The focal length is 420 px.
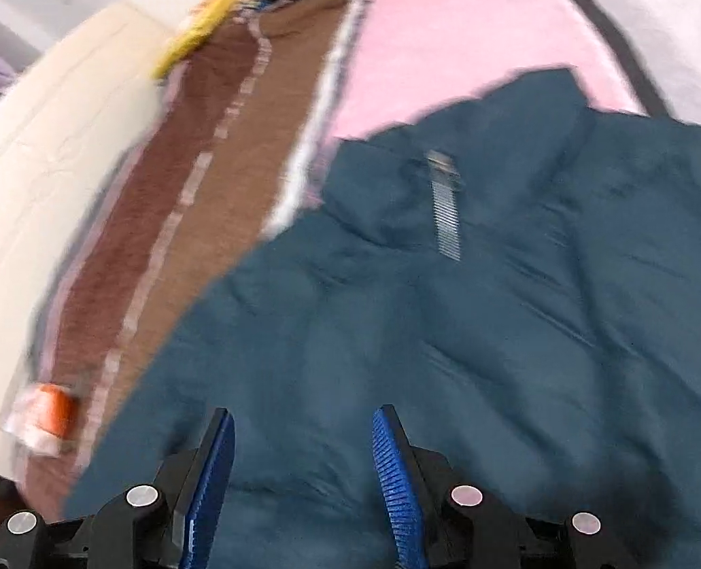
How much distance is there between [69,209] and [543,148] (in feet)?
4.00

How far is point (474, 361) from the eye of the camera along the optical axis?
202 mm

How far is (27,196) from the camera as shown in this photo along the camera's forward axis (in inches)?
35.70

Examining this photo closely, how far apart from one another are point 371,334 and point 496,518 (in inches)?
8.36

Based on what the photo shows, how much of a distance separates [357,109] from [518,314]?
0.36 metres

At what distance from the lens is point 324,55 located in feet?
2.27

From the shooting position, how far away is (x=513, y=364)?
0.624ft

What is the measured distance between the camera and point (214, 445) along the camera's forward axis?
9.1 cm

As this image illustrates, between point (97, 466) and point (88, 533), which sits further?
point (97, 466)

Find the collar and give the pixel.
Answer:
(512,142)

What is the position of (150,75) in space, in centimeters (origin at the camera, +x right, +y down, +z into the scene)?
(-73.2, -81.8, 130.7)

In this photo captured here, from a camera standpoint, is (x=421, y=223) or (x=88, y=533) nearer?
(x=88, y=533)

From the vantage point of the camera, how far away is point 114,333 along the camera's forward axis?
592mm

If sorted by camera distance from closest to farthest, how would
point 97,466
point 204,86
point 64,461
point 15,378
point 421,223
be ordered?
point 421,223
point 97,466
point 64,461
point 15,378
point 204,86

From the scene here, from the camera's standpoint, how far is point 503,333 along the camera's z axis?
0.677ft

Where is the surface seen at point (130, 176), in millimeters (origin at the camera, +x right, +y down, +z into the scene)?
(-543, -283, 912)

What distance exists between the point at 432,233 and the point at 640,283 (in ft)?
0.48

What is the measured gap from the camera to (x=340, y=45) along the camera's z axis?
0.67m
